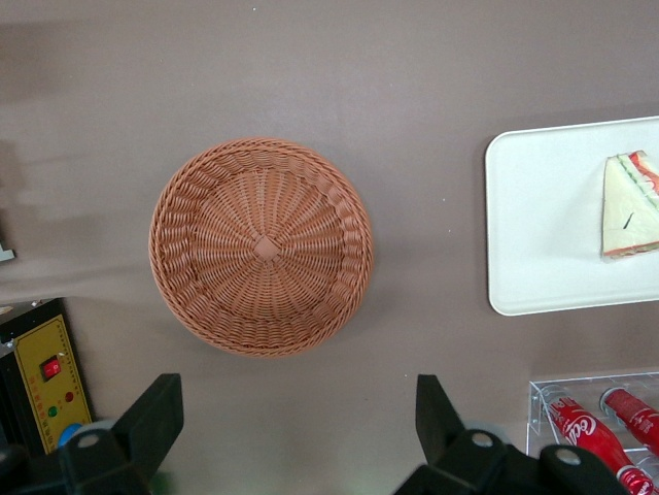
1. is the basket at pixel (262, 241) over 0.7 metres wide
nope
